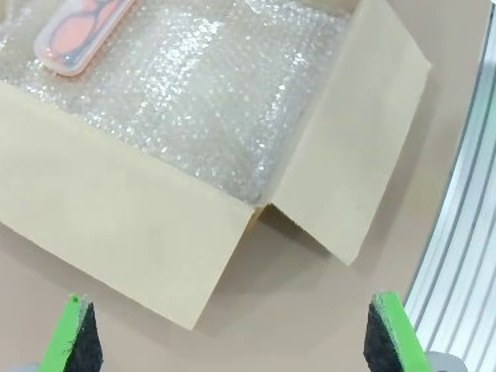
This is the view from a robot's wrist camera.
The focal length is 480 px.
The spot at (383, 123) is 0.06m above the work surface.
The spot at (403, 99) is 0.05m above the work surface.
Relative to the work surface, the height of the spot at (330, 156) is 0.09m.
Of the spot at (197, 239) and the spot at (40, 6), the spot at (40, 6) is lower.
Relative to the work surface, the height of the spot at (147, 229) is 0.07m.
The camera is 0.46m above the work surface.
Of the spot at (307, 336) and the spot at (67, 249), the spot at (307, 336) is lower.
